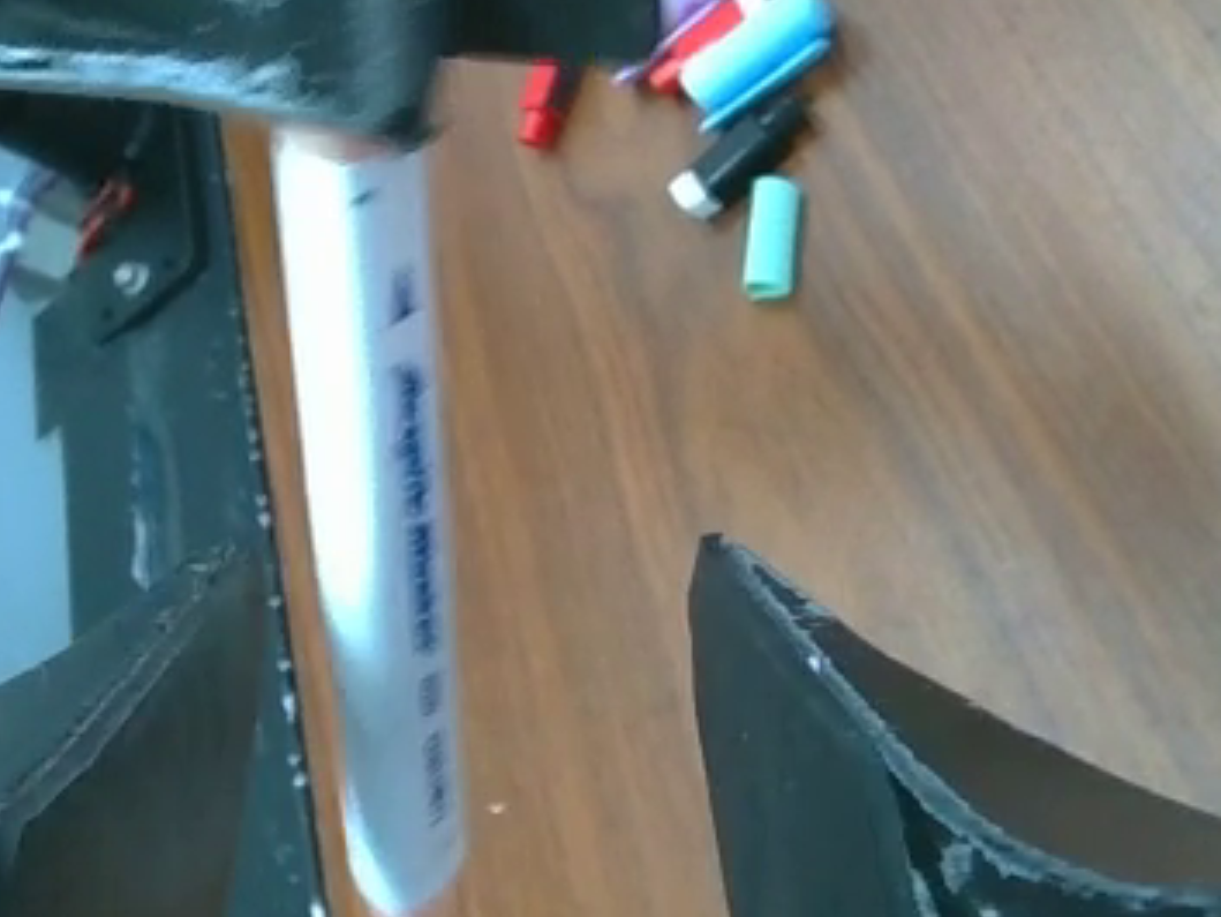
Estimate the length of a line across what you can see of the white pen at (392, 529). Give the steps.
True size ~ 1.2 cm
Edges: (309, 534), (447, 527)
Size in pixels = sqrt((447 - 309)**2 + (534 - 527)**2) = 138 px
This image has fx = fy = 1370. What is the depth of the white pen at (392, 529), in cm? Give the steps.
Distance from the camera = focal length * true size / size in pixels = 1370 * 1.2 / 138 = 11.9 cm
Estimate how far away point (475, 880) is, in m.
0.370
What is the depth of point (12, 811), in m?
0.076
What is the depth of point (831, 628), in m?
0.112
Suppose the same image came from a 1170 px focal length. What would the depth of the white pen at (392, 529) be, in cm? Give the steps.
Distance from the camera = focal length * true size / size in pixels = 1170 * 1.2 / 138 = 10.2 cm
